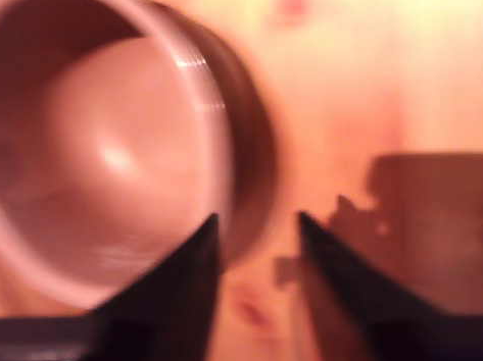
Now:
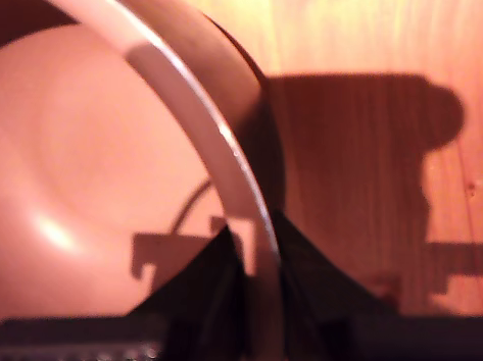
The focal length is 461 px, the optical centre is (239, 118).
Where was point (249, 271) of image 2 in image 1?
moved
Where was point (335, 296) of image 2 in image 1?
on the gripper
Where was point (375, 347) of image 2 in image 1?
on the gripper
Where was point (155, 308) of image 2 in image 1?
on the gripper
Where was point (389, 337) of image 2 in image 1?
on the gripper
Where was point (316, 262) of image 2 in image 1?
on the gripper
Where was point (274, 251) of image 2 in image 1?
on the gripper
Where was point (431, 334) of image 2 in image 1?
on the gripper
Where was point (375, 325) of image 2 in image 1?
on the gripper
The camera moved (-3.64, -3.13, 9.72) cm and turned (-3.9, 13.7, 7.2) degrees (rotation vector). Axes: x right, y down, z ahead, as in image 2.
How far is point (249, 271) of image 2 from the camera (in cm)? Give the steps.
Same point in image 1: it moved, so can't triangulate
Depth ≈ 10.8 cm
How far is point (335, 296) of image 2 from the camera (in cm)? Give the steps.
Same point in image 1: it moves with the camera, so can't triangulate
Depth ≈ 8.5 cm
